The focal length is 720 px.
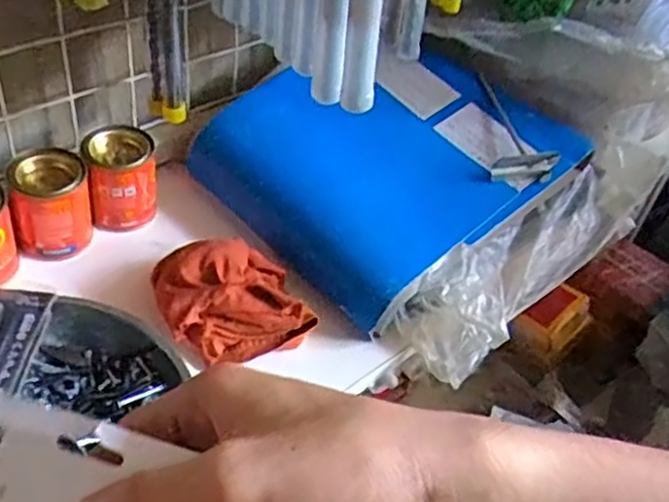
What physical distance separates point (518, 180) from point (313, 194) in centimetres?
17.5

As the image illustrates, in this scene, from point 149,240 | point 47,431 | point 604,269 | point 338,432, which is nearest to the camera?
point 338,432

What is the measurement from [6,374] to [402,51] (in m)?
0.378

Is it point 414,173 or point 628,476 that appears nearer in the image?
point 628,476

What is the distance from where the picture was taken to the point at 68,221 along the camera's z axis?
1.756 ft

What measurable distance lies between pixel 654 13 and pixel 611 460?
52.2 cm

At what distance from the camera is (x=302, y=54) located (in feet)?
1.593

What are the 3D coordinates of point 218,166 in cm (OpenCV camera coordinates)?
(-9.9, -7.2, 61.5)

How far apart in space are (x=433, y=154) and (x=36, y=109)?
33.0cm

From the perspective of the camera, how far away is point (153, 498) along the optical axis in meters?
0.231

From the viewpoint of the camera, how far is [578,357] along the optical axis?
0.859 meters

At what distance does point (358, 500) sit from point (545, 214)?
46.0cm

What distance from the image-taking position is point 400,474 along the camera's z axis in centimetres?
22.5

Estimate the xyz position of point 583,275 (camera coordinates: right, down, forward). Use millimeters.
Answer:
(306, 30, 883)

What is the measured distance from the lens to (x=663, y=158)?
69.5 centimetres

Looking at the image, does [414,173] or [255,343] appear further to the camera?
[414,173]

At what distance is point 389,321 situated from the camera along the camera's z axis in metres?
0.529

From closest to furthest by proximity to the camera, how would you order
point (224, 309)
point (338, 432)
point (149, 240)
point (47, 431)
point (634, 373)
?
point (338, 432) < point (47, 431) < point (224, 309) < point (149, 240) < point (634, 373)

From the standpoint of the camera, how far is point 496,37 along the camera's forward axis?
0.639m

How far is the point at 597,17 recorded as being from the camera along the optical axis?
659 millimetres

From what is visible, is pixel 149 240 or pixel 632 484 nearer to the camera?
pixel 632 484

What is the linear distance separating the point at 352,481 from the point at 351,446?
0.011m

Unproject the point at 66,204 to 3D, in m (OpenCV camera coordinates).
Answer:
(-0.197, -0.034, 0.527)
